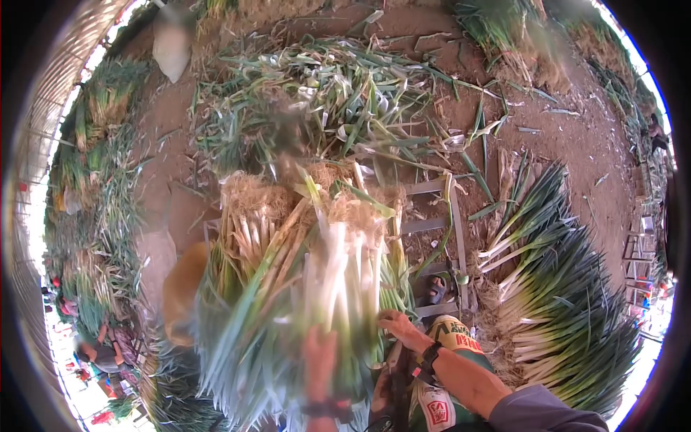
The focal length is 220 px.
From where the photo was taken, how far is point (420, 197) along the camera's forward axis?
105.9cm

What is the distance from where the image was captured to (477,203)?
3.387 ft

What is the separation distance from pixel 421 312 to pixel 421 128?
91.5cm

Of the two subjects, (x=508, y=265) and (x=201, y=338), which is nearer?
(x=201, y=338)

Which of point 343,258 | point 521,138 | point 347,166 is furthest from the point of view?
point 521,138

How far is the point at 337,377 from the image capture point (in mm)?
516

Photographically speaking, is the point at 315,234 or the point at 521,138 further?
the point at 521,138

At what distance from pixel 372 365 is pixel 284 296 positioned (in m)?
0.311

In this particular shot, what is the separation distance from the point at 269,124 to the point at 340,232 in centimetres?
86.2

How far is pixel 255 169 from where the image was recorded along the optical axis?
3.759 ft

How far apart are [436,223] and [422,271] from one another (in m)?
0.204

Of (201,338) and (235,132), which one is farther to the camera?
(235,132)

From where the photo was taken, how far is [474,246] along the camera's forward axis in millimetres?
1017

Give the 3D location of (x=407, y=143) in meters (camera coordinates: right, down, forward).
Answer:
(0.319, -0.416, 1.054)

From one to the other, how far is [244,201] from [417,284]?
2.905ft

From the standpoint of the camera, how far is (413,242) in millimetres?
1076

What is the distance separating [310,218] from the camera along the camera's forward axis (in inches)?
23.22

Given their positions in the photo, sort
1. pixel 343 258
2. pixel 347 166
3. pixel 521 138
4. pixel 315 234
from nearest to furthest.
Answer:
pixel 343 258 → pixel 315 234 → pixel 347 166 → pixel 521 138

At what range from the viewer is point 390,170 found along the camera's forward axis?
1.072 metres

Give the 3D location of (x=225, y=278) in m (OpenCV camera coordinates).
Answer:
(-0.385, 0.170, 0.621)

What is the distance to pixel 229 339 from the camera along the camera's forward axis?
54.5cm

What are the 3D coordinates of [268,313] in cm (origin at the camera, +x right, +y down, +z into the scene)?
(-21.3, 24.6, 55.5)

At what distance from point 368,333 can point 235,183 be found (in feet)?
2.043
